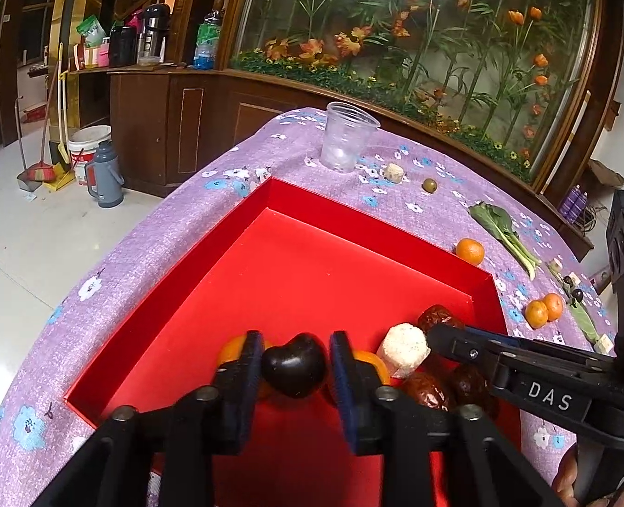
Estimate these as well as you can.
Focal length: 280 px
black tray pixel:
not visible
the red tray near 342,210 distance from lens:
0.245m
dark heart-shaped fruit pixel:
296,365
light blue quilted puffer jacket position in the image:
not in this picture
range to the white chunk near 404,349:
0.155m
